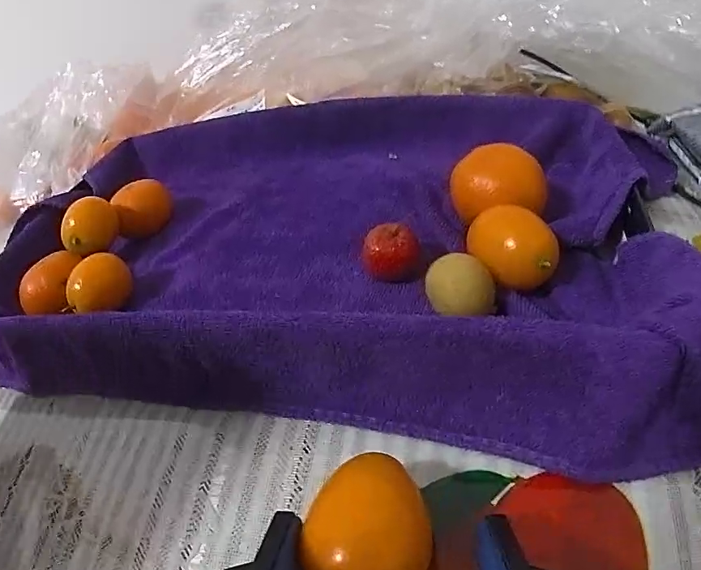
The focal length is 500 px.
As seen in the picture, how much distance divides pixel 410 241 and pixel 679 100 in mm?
258

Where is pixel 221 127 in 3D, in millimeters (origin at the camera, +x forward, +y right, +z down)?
(326, -88, -111)

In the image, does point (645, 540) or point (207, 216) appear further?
point (207, 216)

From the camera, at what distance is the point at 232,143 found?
0.33m

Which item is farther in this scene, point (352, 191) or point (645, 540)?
point (352, 191)

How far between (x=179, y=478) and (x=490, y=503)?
0.320 feet

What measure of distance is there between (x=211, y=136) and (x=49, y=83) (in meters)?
0.20

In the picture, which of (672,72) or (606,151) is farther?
(672,72)

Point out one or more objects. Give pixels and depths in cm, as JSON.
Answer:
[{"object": "green-brown fruit", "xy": [459, 285], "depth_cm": 16.3}, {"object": "small red fruit", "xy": [391, 250], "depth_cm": 19.0}, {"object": "orange fruit", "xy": [366, 534], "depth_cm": 9.6}]

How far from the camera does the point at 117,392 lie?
0.583ft

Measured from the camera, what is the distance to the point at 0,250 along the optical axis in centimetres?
35.5

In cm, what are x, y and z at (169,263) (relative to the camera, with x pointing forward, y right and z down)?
(24.5, -9.2, -1.4)

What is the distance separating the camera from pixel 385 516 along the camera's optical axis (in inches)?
3.90

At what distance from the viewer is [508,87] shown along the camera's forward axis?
28.6 centimetres

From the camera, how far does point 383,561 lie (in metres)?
0.09

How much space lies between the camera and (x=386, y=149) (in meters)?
0.30

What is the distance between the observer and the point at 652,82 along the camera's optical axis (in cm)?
28.1

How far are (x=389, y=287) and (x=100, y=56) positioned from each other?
0.43 meters
